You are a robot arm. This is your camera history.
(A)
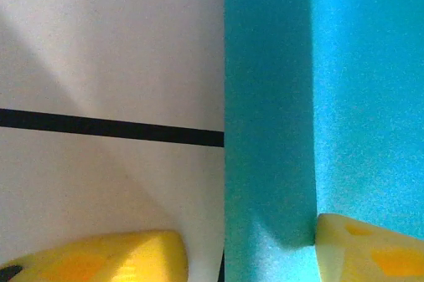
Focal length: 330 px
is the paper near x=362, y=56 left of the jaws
no
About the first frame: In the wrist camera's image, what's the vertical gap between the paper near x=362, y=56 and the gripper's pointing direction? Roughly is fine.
up: 5 cm
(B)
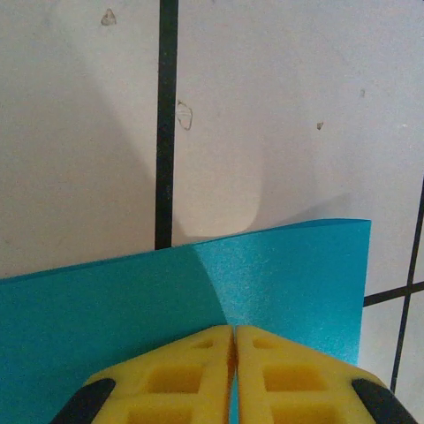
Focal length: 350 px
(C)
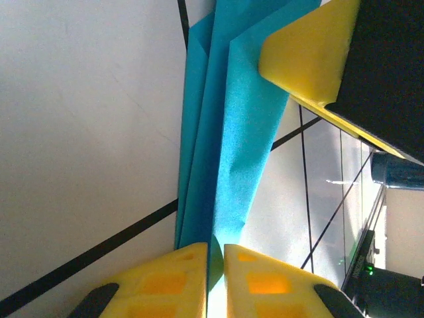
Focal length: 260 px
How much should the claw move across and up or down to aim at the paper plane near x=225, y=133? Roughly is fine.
right: 0 cm / up: 4 cm
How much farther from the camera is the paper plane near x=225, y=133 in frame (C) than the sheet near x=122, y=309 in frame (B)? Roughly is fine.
3 cm
